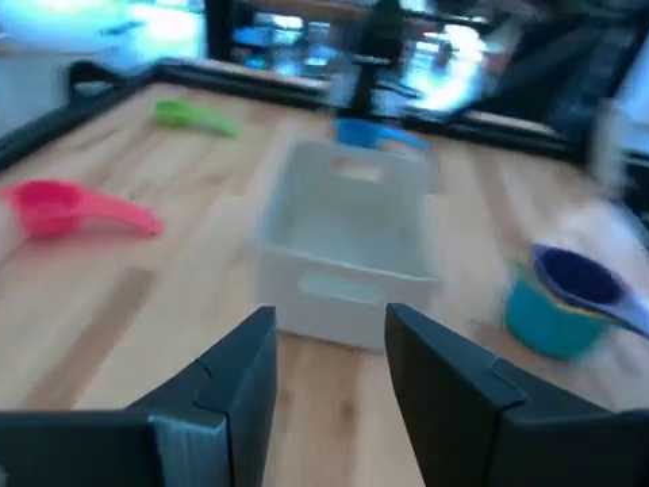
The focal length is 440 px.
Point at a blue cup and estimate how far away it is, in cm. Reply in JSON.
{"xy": [360, 133], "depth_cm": 73.0}
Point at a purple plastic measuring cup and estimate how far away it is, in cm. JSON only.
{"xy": [576, 277], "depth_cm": 38.0}
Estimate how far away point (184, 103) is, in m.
0.685
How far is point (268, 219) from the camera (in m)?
0.358
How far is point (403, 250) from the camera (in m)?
0.450
